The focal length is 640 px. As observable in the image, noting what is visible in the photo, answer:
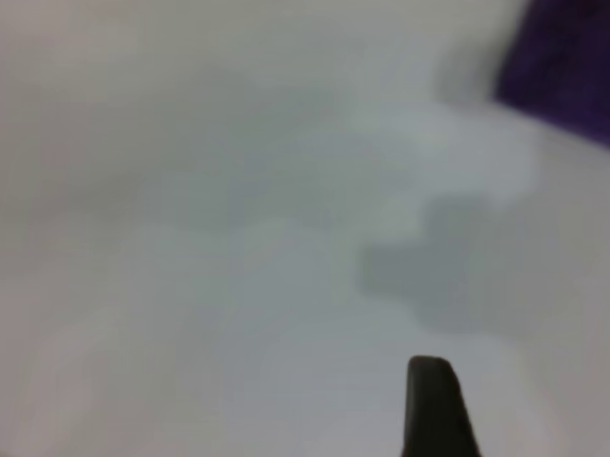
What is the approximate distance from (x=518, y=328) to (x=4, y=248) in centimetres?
23.1

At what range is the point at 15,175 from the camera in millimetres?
296

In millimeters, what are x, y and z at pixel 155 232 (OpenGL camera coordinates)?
(-66, -2, -286)

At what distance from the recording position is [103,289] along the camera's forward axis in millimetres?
296

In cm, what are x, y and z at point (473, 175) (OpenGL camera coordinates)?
(6.6, 2.1, -25.4)

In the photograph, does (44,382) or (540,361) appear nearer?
(540,361)

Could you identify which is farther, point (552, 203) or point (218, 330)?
point (218, 330)

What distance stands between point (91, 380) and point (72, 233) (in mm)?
70

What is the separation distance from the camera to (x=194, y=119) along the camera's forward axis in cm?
27.4

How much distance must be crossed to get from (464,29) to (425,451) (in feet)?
0.635

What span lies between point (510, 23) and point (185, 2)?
13.0cm

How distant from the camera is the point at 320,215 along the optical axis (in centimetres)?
26.9

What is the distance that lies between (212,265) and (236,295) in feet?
0.054

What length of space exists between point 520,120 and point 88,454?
248 millimetres

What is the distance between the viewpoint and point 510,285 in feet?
0.849

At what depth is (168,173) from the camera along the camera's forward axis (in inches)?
11.05

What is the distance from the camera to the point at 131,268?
292 mm

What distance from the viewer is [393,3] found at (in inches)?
9.86

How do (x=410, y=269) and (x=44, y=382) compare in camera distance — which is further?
(x=44, y=382)

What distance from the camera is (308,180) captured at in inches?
10.56

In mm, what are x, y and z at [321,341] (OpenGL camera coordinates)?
(7, -49, -279)
